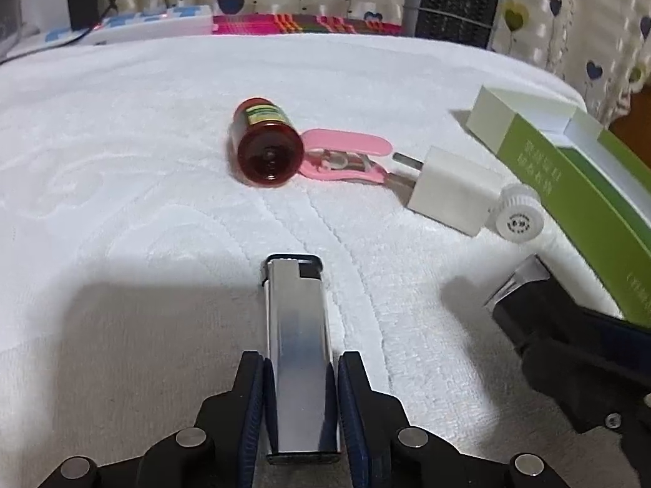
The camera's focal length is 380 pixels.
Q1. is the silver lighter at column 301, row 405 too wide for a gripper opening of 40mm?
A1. No.

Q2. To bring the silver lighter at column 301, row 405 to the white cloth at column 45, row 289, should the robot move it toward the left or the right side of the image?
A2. left

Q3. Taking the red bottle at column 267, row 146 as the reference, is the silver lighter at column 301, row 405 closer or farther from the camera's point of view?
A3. closer

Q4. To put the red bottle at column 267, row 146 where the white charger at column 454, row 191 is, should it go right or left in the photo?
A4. right

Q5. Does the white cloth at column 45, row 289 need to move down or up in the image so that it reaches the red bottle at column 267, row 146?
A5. up

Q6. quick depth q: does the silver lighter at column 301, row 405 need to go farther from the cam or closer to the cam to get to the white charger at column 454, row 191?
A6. farther

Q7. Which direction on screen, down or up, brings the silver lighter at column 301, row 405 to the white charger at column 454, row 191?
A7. up

